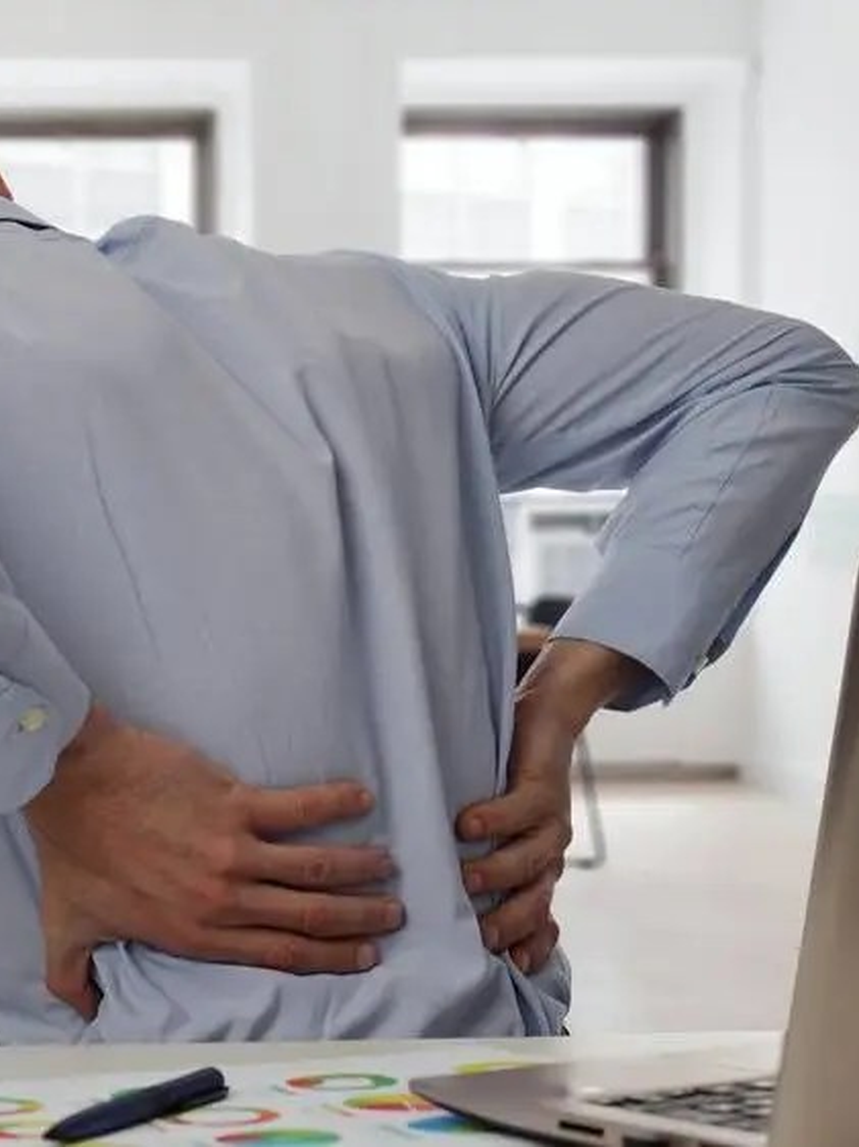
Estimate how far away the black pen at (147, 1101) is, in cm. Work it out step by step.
Edge pixels: (42, 1135), (226, 1080)
True span parallel to the image plane ≈ 8.0 cm
Span in the image = √((226 − 42)² + (1135 − 1080)²) = 192 px
Focal length ≈ 2050 px
Distance from the camera = focal length × true span ÷ span in the image = 2050 × 8.0 ÷ 192 = 85.4 cm
